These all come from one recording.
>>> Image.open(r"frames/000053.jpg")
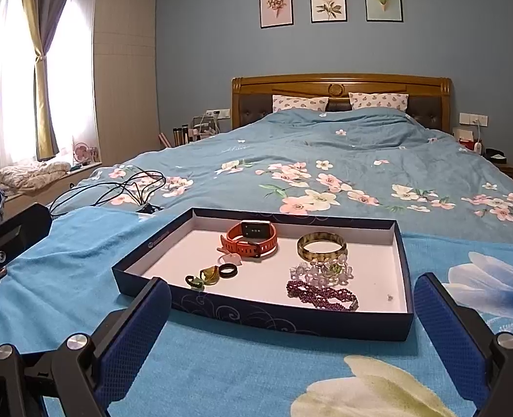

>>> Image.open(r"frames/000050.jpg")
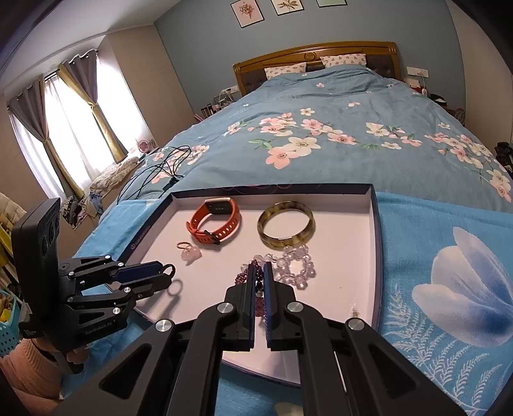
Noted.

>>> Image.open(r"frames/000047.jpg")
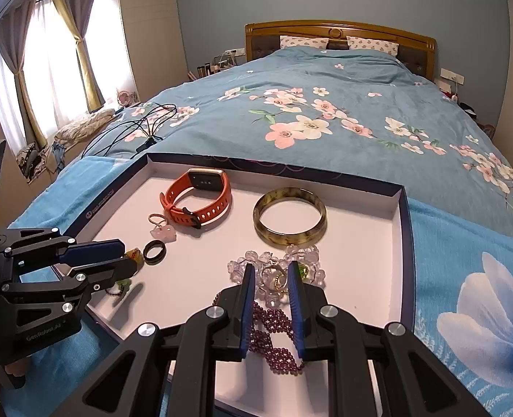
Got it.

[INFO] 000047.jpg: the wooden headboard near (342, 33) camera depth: 1.37 metres
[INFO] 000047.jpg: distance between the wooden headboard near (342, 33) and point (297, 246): 2.08 metres
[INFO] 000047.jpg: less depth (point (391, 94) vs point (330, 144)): Point (330, 144)
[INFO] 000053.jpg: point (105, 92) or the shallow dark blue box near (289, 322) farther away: Point (105, 92)
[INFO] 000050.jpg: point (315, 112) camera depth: 0.69 metres
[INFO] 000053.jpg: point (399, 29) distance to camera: 1.82 metres
